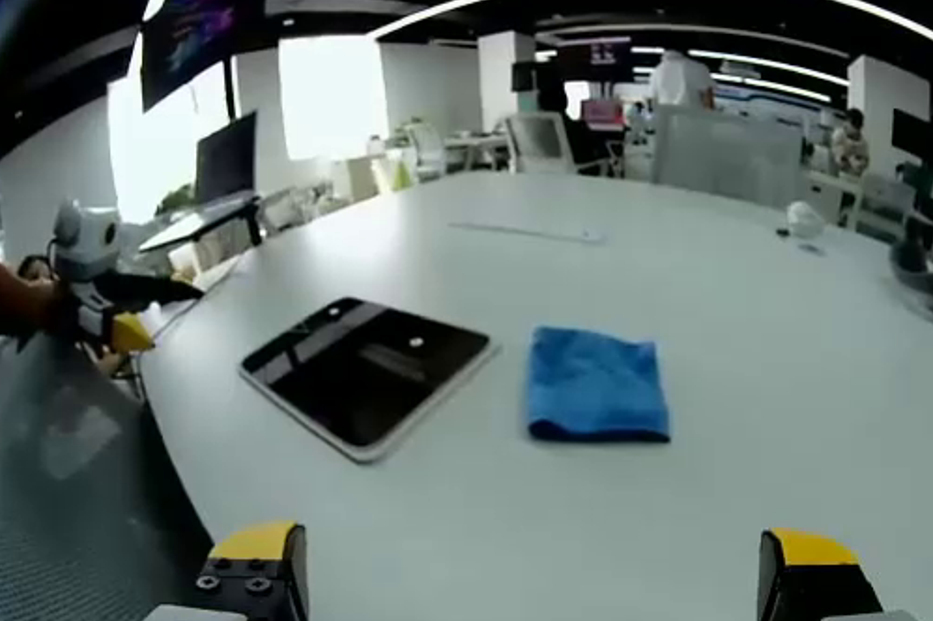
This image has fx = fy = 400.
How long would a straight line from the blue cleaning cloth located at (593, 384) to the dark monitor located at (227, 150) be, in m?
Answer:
1.147
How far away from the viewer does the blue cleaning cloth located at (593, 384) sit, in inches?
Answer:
10.7
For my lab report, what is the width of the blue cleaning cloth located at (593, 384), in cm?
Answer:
9.5
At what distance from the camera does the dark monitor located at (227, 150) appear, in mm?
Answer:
756
